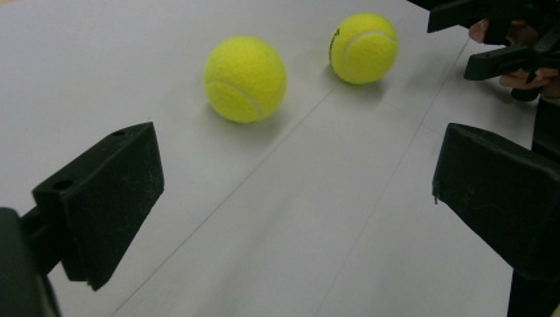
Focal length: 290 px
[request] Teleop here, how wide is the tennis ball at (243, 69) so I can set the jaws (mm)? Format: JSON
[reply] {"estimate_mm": 61}
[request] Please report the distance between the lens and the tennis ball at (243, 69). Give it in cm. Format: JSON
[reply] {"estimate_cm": 19.9}
